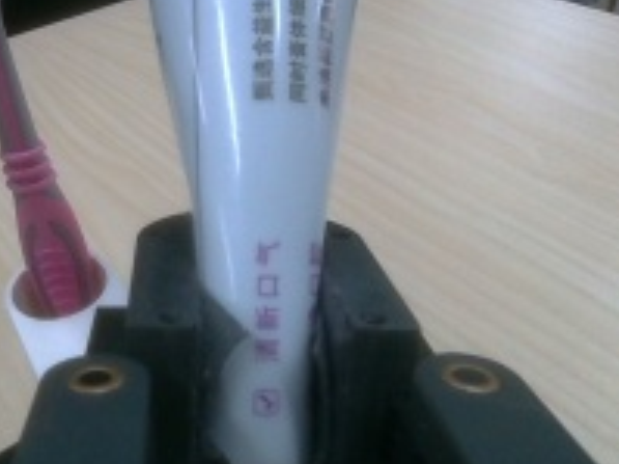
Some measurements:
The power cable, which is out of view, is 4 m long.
How far apart are the tube at [262, 163] and the surface at [135, 409] in real space, point to point?
=> 0.035 meters
Judging by depth only, is the surface at [169, 387] nearer to the viewer than the surface at [533, 85]?
=> Yes
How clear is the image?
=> The image is rather soft and blurry, with low detail.
Say whether the surface at [66, 312] is located less than 0.05 meters from the camera that shot this.
=> No
The tube at [262, 163] — depth?
=> 0.084 meters
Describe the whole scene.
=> A dark gripper holds a white tube with Chinese writing on it, above a table with a light wood grain. To the left, a pink and grey handle, like a toothbrush's, stands in a white round holder.
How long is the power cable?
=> 4 m
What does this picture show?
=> It shows a white tube with printed Chinese text held between the dark jaws of a gripper, with a pink and grey handle in a white holder beside it.
